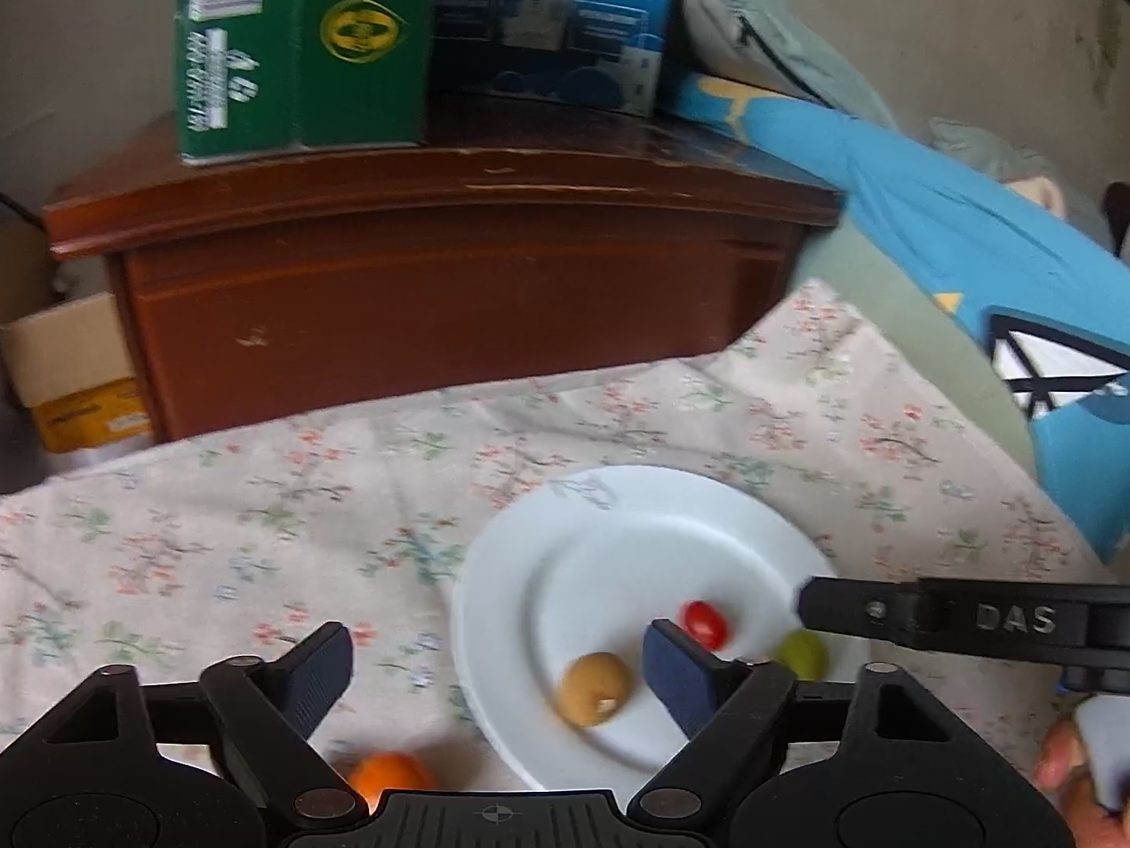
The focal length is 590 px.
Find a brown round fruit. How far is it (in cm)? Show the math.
Position in the image: (597, 683)
Opposite edges: (563, 718), (621, 661)
Apparent span = sqrt((621 - 563)^2 + (718 - 661)^2) = 81 px
Physical span: about 3.3 cm
Depth = focal length * physical span / apparent span = 590 * 3.3 / 81 = 24.0 cm
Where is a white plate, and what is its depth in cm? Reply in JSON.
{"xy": [597, 555], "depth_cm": 29.1}
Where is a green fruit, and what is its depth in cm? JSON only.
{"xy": [803, 651], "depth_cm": 23.2}
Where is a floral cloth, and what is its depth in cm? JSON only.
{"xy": [175, 558], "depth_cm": 26.9}
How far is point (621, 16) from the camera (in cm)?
37.9
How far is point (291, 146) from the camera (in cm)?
21.9
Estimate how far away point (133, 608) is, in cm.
24.4
